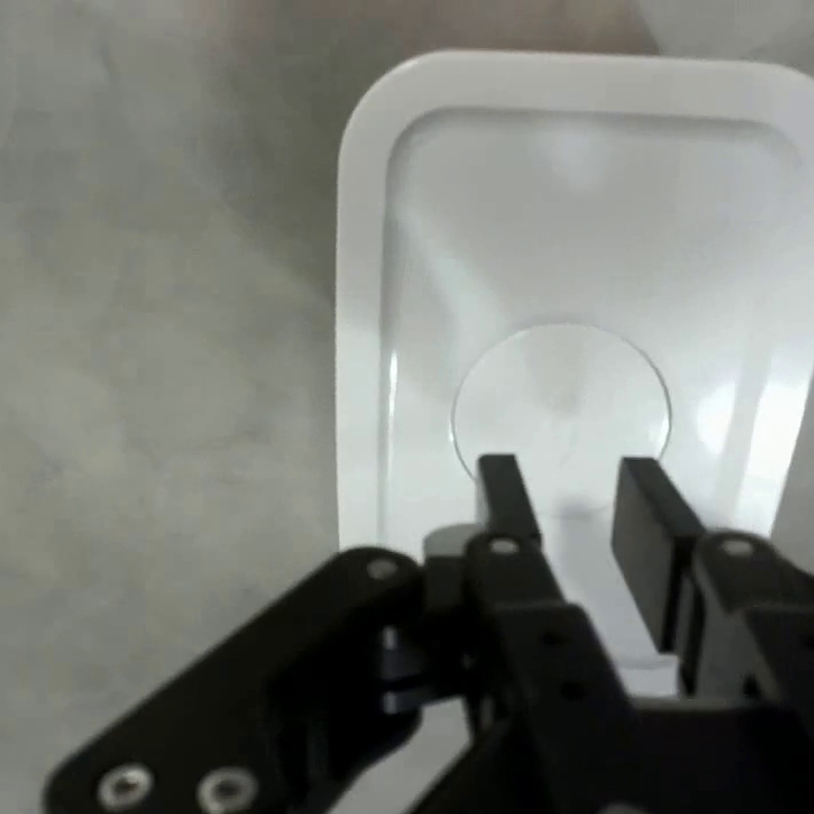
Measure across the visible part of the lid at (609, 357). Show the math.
Real size ≈ 10.5 cm
Edge pixels: (336, 293), (805, 403)
Size in pixels = √((805 − 336)² + (403 − 293)²) = 482 px
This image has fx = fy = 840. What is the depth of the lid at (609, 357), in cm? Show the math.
Distance = focal length × real size / size in pixels = 840 × 10.5 / 482 = 18.3 cm
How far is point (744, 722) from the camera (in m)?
0.093
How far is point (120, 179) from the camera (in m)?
0.345
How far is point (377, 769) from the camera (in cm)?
49.6
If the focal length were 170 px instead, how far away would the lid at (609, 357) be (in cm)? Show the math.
Distance = focal length × real size / size in pixels = 170 × 10.5 / 482 = 3.7 cm
